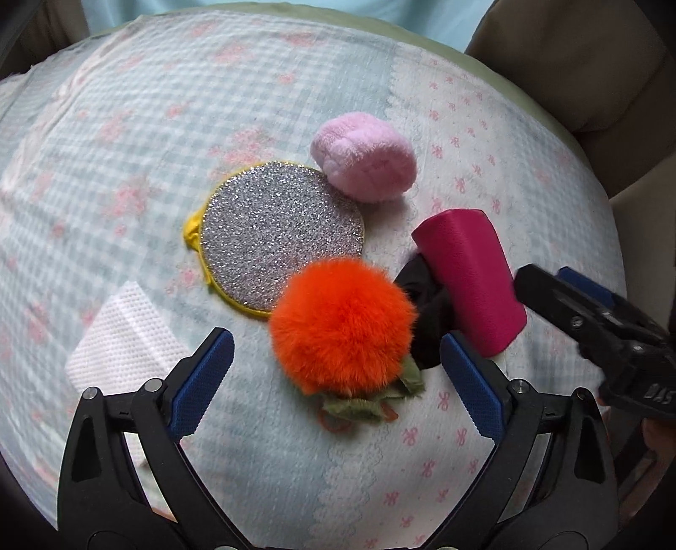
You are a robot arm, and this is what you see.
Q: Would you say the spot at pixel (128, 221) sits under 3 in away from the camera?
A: No
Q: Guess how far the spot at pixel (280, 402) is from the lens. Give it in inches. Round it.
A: 6
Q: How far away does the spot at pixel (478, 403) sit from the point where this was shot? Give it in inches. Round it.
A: 3
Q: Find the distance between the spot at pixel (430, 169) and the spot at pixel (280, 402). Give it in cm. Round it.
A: 22
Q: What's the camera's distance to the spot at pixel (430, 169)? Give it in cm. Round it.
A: 21
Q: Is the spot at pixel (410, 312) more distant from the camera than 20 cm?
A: No
